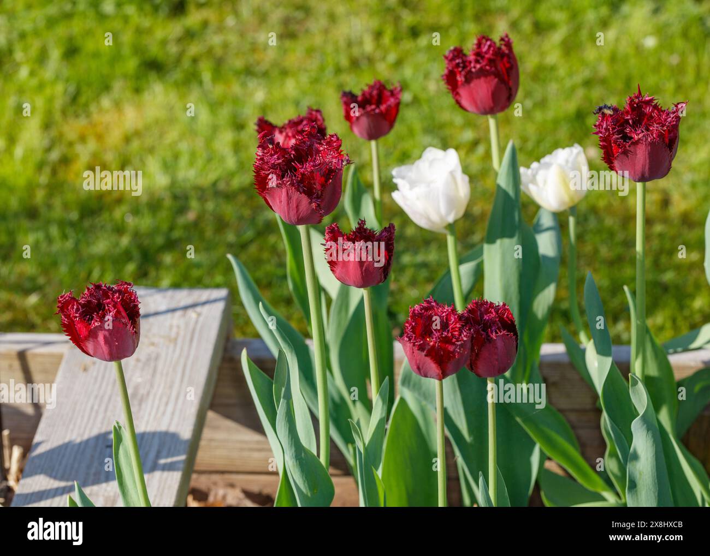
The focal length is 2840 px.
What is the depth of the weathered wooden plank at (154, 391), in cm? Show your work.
Edges: (155, 287), (97, 505)
True size: about 17.9 cm
Size in pixels = sqrt((155 - 97)^2 + (505 - 287)^2) = 226 px
Depth = focal length * true size / size in pixels = 2840 * 17.9 / 226 = 224.9 cm
